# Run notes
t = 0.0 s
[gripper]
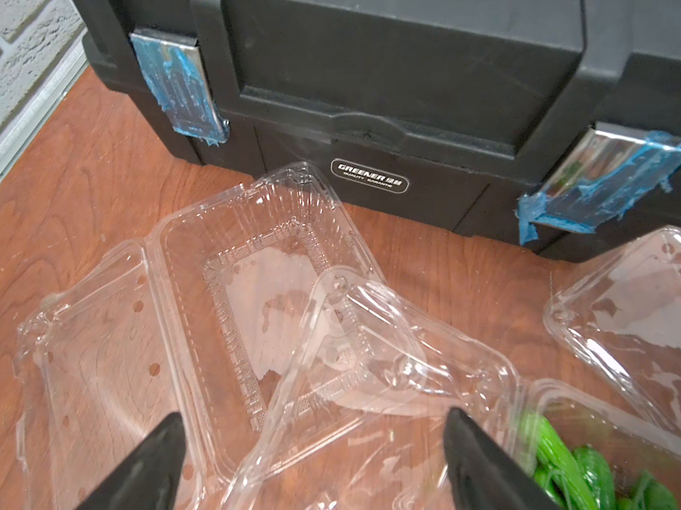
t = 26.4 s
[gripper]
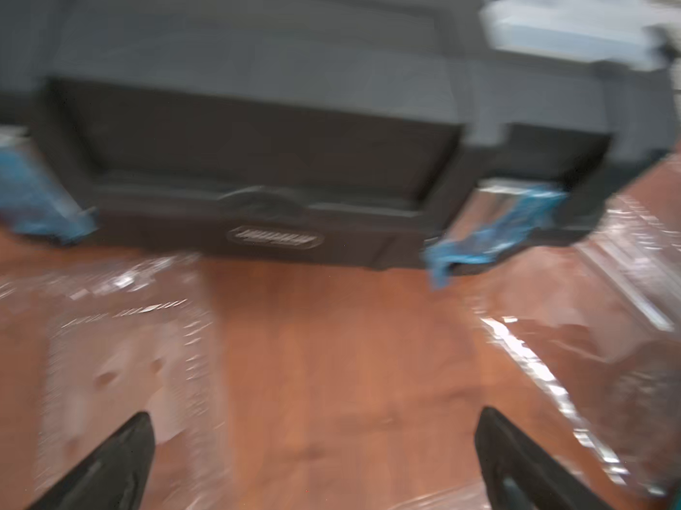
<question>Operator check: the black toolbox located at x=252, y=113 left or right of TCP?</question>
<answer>left</answer>
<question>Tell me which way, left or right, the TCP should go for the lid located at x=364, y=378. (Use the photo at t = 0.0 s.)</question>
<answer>right</answer>
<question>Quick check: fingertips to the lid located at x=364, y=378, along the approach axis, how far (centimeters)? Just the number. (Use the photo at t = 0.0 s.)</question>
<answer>10.2</answer>
